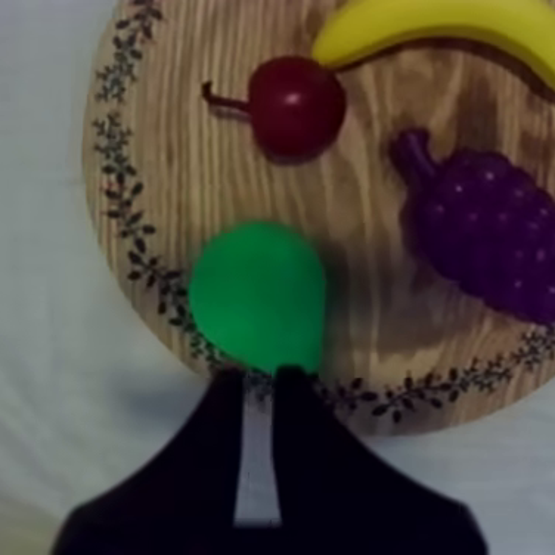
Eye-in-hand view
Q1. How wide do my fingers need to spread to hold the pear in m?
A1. 0.066 meters.

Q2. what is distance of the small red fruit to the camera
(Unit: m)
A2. 0.253 meters.

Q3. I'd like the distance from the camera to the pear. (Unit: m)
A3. 0.264 meters.

